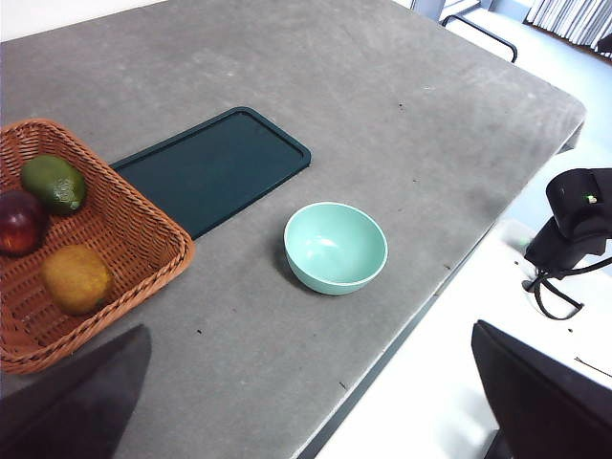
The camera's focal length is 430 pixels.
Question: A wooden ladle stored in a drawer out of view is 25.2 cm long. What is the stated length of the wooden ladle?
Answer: 25.2 cm

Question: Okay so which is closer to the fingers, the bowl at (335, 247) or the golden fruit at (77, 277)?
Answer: the golden fruit

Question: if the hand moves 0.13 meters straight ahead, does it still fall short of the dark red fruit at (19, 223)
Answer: yep

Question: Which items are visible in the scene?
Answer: Basket of produce, dark flat tray, mint green bowl, grey table

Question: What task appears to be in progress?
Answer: Apparently picking and placing objects

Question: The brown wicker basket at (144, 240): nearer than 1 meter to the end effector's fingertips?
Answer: yep

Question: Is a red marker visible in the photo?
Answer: No

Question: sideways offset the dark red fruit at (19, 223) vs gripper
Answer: 0.293 meters to the left

